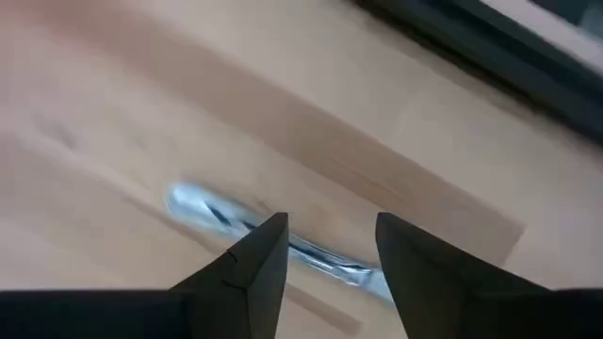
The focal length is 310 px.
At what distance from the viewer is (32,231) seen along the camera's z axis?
0.517ft

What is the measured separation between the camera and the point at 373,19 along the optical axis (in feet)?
0.488

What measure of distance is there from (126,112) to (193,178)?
0.154ft

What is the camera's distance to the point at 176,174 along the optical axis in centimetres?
15.5

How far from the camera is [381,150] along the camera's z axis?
154 millimetres

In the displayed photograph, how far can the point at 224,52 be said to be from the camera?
5.91 inches

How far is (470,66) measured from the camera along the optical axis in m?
0.150

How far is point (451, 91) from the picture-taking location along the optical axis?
152 mm

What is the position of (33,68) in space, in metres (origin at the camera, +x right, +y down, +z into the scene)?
(-0.135, -0.052, 0.151)

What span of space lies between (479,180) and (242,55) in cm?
13.5

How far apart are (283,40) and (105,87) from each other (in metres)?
0.092

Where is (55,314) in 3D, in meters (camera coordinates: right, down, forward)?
(-0.028, 0.016, 0.034)

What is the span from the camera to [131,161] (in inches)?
6.09

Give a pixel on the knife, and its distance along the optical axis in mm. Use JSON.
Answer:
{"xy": [326, 261], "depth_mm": 158}

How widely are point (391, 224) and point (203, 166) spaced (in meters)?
0.101
